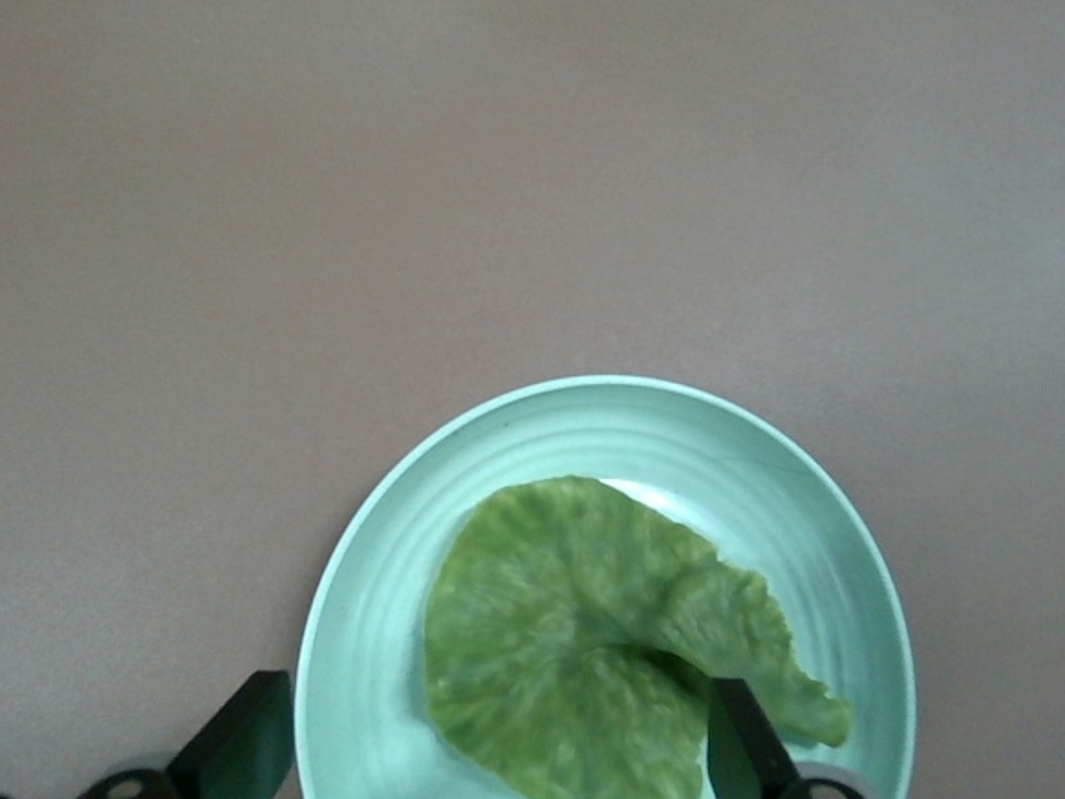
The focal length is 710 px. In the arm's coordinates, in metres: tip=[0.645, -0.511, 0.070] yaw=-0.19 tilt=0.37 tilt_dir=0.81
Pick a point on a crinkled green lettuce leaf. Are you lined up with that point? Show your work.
Crinkled green lettuce leaf: at (582, 613)
Going straight down, the gripper lands at: (474, 684)
Gap right in the image ≈ 0.035 m
Gap up in the image ≈ 0.021 m
Image right, in the arm's axes = (cos(yaw), sin(yaw)) = (cos(-0.19), sin(-0.19)) = (0.982, -0.189)
Image up, in the arm's axes = (-sin(yaw), cos(yaw)) = (0.189, 0.982)
Move = gap right × image right + gap up × image up = 0.035 × (0.982, -0.189) + 0.021 × (0.189, 0.982) = (0.038, 0.014) m
New position = tip + move = (0.645, -0.511) + (0.038, 0.014) = (0.683, -0.497) m
Length of the move = √(0.038² + 0.014²) = 0.040 m
Lined up (within 0.02 m)? 0.040 ≥ 0.02, so no
